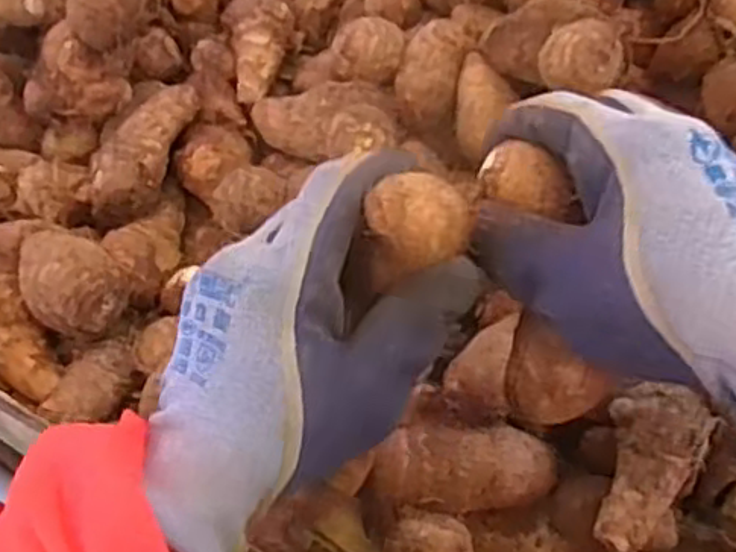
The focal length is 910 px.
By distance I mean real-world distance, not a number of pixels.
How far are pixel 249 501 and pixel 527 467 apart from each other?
17.4 cm

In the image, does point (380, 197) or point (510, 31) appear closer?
point (380, 197)

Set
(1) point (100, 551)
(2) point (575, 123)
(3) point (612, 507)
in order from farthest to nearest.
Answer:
(3) point (612, 507), (2) point (575, 123), (1) point (100, 551)

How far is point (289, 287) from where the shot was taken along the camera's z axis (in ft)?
0.95

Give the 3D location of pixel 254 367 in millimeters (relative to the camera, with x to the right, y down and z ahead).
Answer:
(-36, 29, 289)

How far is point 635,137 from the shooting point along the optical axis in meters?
0.30

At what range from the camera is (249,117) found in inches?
21.61

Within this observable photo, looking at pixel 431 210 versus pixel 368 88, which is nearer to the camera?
pixel 431 210

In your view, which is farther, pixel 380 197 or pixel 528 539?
pixel 528 539

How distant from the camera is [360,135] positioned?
48.8 cm

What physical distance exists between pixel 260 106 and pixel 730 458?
0.32 metres

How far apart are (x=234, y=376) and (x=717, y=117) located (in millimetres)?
337

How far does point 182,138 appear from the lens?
1.772ft

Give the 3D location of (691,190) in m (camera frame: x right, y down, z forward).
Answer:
(0.101, -0.027, 0.294)

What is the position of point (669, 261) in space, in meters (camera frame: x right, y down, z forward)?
(0.091, -0.004, 0.284)

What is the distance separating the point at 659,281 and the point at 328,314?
10.3 cm

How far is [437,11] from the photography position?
56.9cm

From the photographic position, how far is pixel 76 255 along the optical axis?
459 mm

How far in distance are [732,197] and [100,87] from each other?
0.37 m

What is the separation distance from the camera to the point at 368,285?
0.32 m

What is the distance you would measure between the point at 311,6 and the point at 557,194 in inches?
12.08

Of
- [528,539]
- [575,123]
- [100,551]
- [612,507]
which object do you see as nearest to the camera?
[100,551]

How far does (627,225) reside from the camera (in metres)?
0.29
